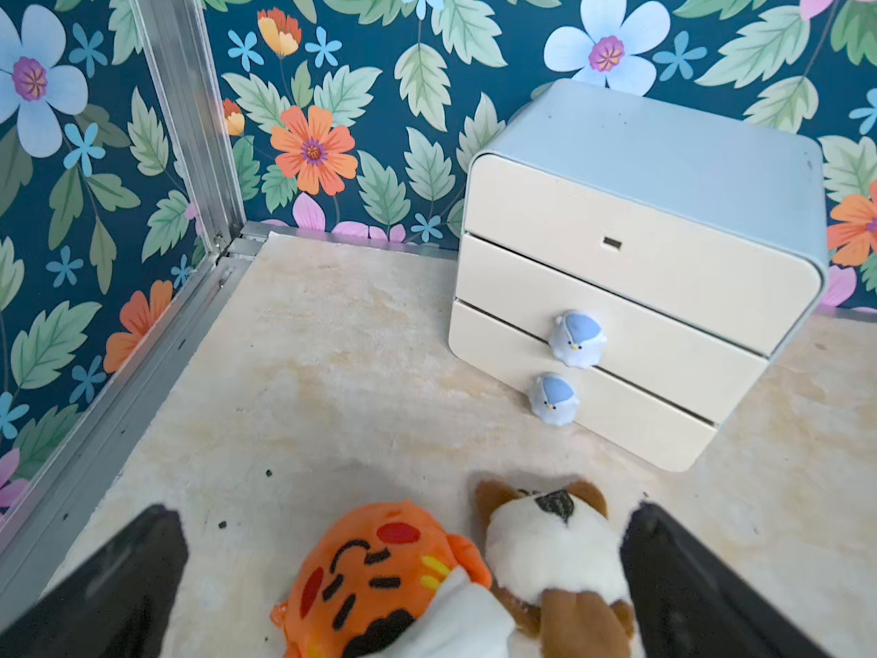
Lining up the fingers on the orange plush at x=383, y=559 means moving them 1 centimetre left and 12 centimetres down.
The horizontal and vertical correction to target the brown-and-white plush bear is 7 centimetres right and 14 centimetres down.
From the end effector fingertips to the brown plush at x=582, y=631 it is 17 centimetres.
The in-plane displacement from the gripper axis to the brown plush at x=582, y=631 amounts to 8 centimetres right and 15 centimetres down.
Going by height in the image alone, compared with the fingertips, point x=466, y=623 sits lower.
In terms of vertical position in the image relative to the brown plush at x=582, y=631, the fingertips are further up.
